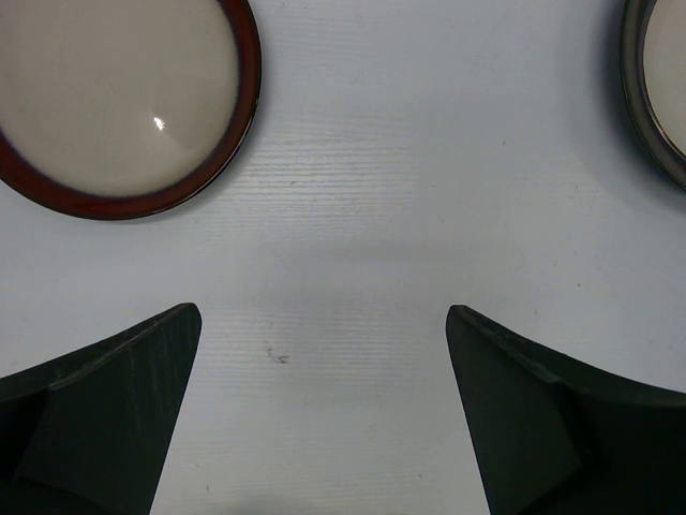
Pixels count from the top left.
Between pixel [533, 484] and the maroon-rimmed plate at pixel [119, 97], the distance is 31.4 cm.
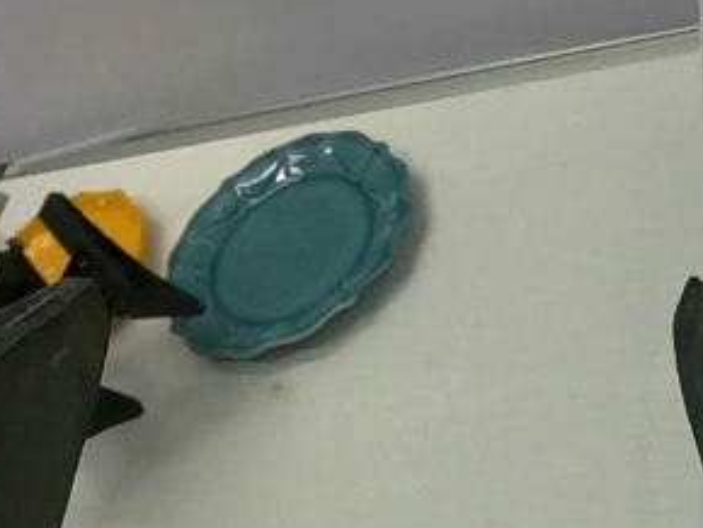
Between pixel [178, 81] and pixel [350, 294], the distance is 33.9 cm.
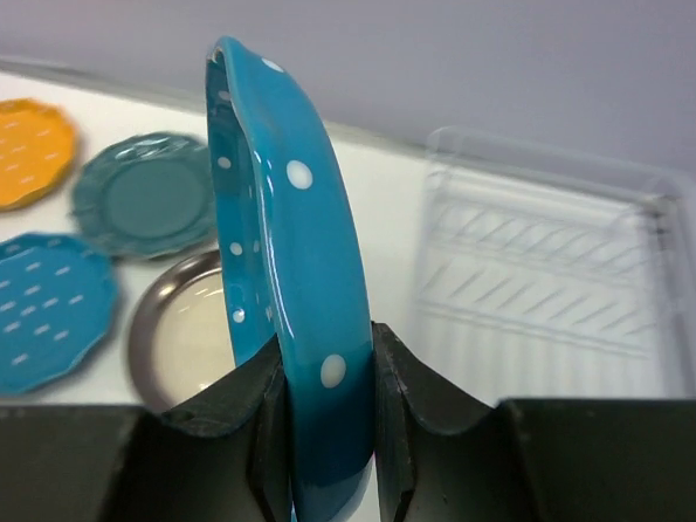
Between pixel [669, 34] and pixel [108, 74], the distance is 74.7 cm.
